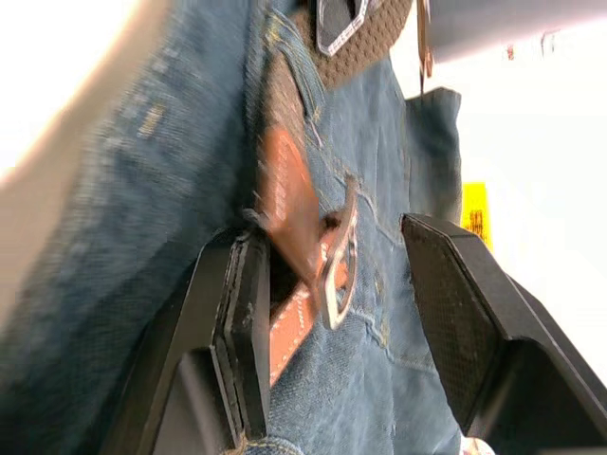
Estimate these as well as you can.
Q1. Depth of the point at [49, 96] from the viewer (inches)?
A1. 3 inches

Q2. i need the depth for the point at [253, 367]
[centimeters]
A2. 6 centimeters

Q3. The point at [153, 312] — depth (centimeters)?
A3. 7 centimeters

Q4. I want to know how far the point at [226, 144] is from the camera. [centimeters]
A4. 10 centimeters

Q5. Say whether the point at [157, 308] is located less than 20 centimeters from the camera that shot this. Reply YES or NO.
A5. YES

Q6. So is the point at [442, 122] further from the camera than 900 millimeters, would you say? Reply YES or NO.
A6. NO

